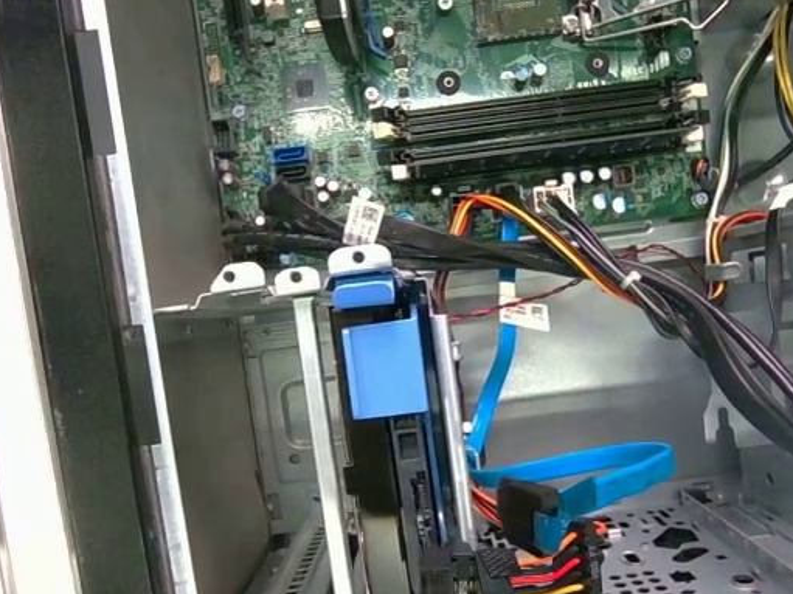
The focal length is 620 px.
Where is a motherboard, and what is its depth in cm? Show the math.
Pixel: (405, 86)
Opposite edges: (208, 94), (702, 94)
Span in pixels = 702 - 208 = 494 px
Actual span: about 23.9 cm
Distance = focal length * actual span / span in pixels = 620 * 23.9 / 494 = 30.0 cm
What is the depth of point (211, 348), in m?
0.274
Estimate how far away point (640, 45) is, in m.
0.305
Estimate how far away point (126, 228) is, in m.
0.159
